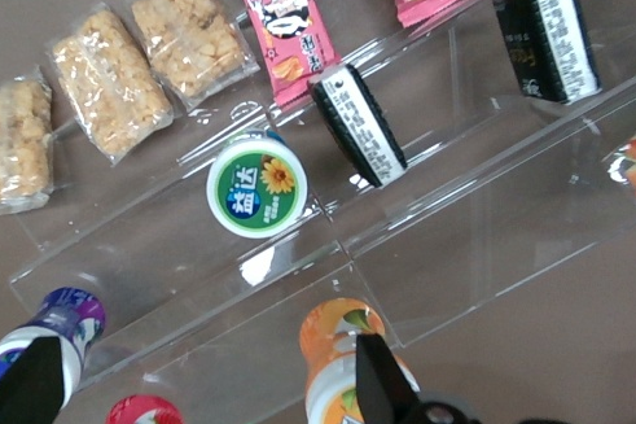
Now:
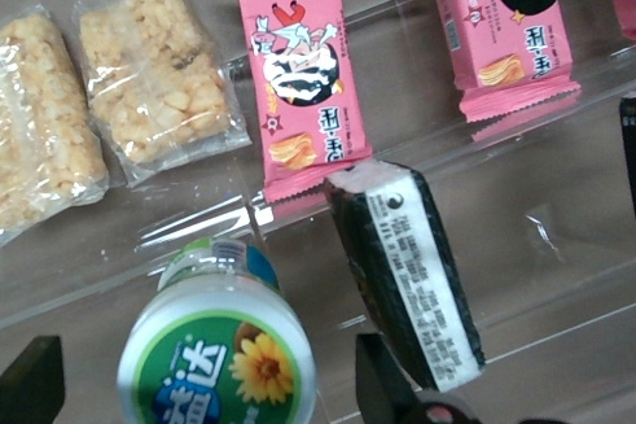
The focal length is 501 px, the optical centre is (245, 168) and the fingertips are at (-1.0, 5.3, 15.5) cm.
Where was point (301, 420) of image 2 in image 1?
[301, 199]
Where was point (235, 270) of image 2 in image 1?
[256, 134]
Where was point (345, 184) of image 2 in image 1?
[314, 80]
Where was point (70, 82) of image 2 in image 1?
[135, 51]
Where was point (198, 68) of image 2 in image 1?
[217, 25]
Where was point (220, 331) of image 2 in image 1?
[253, 160]
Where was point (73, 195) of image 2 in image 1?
[153, 123]
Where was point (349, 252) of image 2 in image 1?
[324, 120]
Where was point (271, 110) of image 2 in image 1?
[269, 45]
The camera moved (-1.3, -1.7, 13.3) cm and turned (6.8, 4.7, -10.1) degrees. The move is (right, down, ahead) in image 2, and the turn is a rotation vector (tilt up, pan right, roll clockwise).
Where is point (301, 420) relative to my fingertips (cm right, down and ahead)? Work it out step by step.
Match in image 1: (301, 199)
Lens distortion: small
Corrected for the turn = (301, 199) rotated by (-6.8, -4.7, 10.1) degrees = (249, 265)
Disparity in y = 265 - 420 = -155 px
Pixels from centre = 265 - 168 = 97 px
Depth = (focal length * move down - pixels from centre * move ahead) / disparity = (501 * (-1.7) - 97 * 13.3) / (-155) = (-851.7 - 1290.1) / (-155) = -2141.8 / (-155) = 13.8 cm
Right of the camera = (x - centre x) * depth / focal length = (301 - 245) * 13.8 / 501 = 1.5 cm
Down from the camera = (y - centre y) * depth / focal length = (420 - 168) * 13.8 / 501 = 6.9 cm
From the fingertips = (right, down, depth) - fingertips = (1.5, 6.9, 13.8) - (-1.0, 5.3, 15.5) = (2.5, 1.6, -1.7) cm
Is that point where the fingertips would close? maybe
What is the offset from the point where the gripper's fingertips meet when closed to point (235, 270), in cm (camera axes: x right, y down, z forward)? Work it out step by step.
Match in image 1: (256, 134)
Lens distortion: small
Corrected for the turn = (256, 134) rotated by (-6.8, -4.7, 10.1) degrees = (216, 192)
Disparity in y = 192 - 270 = -78 px
Pixels from centre = 192 - 168 = 24 px
Depth = (focal length * move down - pixels from centre * move ahead) / disparity = (501 * (-1.7) - 24 * 13.3) / (-78) = (-851.7 - 319.2) / (-78) = -1170.9 / (-78) = 15.0 cm
Right of the camera = (x - centre x) * depth / focal length = (235 - 245) * 15.0 / 501 = -0.3 cm
Down from the camera = (y - centre y) * depth / focal length = (270 - 168) * 15.0 / 501 = 3.1 cm
From the fingertips = (right, down, depth) - fingertips = (-0.3, 3.1, 15.0) - (-1.0, 5.3, 15.5) = (0.7, -2.2, -0.5) cm
Is that point where the fingertips would close? no
